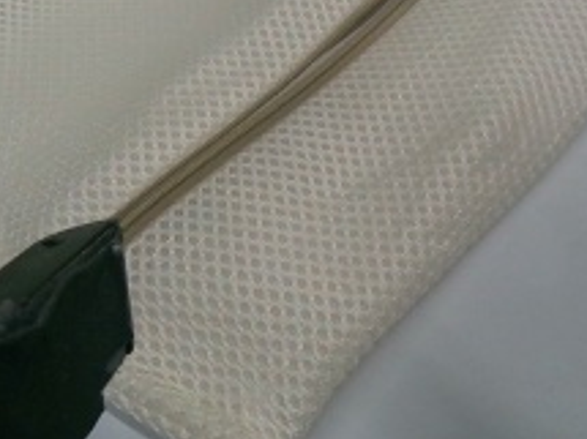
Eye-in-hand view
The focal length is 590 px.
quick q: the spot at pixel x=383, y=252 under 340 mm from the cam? yes
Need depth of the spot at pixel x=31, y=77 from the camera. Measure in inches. 8 in
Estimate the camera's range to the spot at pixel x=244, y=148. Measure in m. 0.17 m
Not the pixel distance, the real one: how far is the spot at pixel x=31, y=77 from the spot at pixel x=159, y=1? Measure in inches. 2 in
